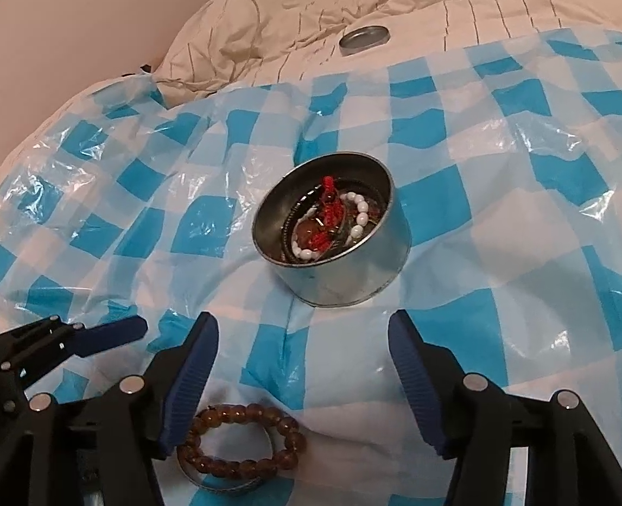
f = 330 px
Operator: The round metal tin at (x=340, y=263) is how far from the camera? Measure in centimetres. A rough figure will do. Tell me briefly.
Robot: The camera is 18 cm from the round metal tin at (x=340, y=263).
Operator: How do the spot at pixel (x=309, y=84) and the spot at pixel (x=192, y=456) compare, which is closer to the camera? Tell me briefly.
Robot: It's the spot at pixel (x=192, y=456).
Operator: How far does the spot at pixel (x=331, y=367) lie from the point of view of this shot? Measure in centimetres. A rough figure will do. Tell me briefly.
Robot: I'd estimate 18 cm.
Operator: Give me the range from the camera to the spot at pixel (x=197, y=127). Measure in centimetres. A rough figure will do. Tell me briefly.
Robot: Approximately 46 cm.
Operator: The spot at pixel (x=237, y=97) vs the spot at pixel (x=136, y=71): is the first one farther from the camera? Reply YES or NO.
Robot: NO
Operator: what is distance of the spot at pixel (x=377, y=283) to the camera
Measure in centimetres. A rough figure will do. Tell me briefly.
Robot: It's roughly 21 cm from the lens.
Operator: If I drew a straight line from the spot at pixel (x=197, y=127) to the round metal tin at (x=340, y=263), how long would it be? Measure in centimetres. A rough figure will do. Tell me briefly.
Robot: Close to 39 cm.
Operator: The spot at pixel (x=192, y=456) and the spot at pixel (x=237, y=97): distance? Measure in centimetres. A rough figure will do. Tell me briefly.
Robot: The distance is about 35 cm.
